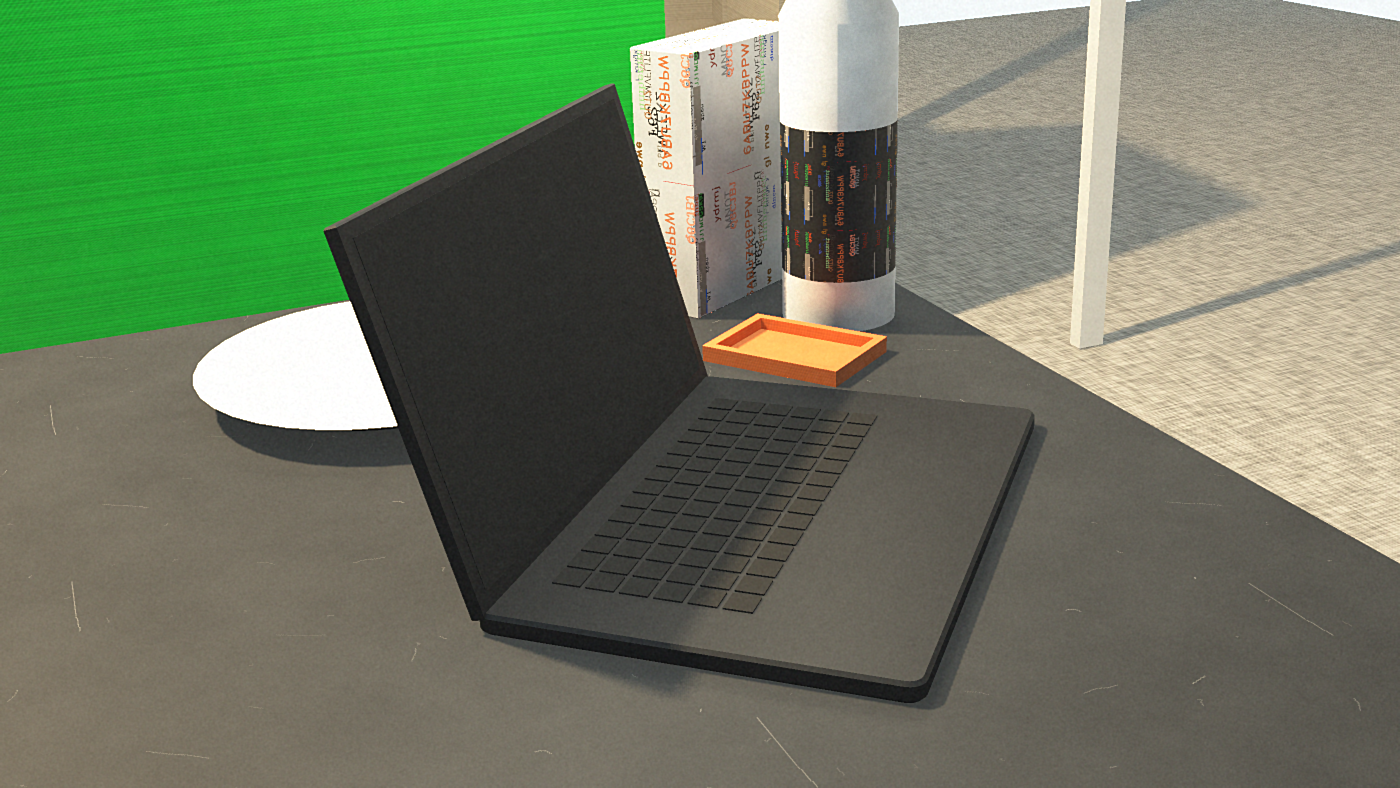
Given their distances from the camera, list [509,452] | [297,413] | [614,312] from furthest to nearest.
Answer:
[297,413] → [614,312] → [509,452]

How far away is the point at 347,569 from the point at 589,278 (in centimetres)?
22.9

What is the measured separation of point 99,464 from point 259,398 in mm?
119

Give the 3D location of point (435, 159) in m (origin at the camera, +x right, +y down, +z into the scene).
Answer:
(-0.278, -0.247, 1.671)

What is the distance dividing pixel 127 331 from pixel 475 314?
2.907 ft

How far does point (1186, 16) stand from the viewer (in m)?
6.339

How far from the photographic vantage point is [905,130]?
4.660 meters

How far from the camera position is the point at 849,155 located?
1.160 m

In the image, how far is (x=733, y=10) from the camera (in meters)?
2.943

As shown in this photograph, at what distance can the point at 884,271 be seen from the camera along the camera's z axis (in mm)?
1208

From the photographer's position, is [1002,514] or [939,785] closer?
[939,785]

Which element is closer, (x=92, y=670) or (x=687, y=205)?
(x=92, y=670)

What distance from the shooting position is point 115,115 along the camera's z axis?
1532mm

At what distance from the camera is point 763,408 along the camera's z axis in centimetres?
104.8

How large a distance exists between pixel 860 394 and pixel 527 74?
759 mm

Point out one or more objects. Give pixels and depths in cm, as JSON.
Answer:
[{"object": "laptop", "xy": [647, 449], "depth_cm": 99.3}, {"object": "box", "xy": [713, 156], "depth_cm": 122.2}]

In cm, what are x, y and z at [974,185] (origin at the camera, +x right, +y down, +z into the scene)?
(70.3, -53.4, 406.7)

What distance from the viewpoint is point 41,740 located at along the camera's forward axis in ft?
2.424
